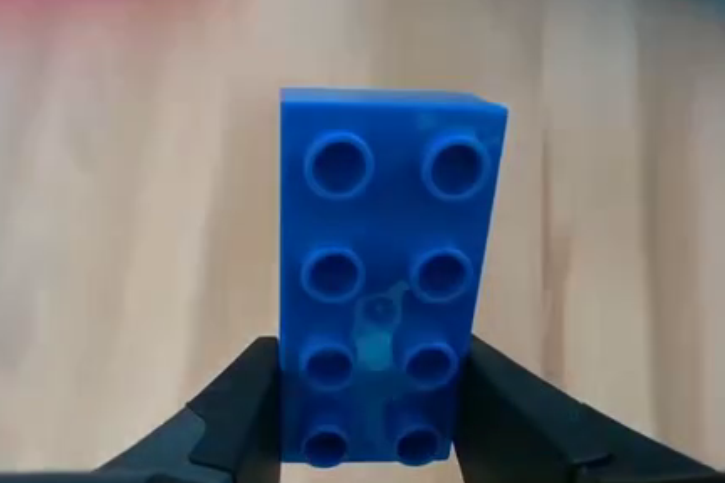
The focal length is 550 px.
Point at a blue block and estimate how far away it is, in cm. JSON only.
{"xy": [388, 153], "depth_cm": 7.9}
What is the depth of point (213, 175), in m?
0.32
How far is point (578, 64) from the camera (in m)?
0.28
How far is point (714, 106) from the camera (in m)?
0.26
